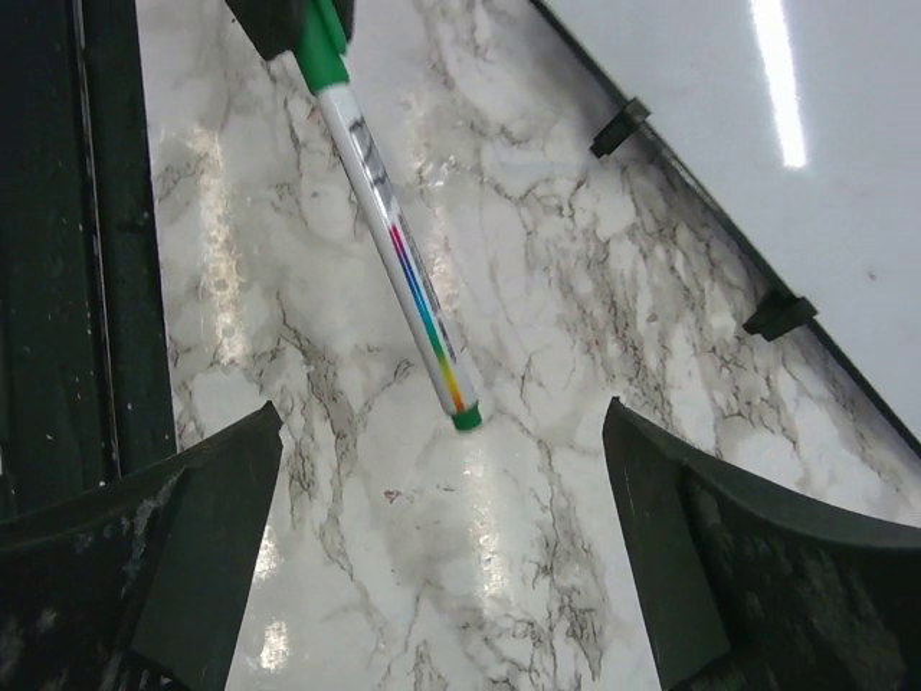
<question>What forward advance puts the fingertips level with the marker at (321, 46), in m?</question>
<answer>0.063 m</answer>
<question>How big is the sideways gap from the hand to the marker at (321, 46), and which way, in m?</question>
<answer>left: 0.028 m</answer>
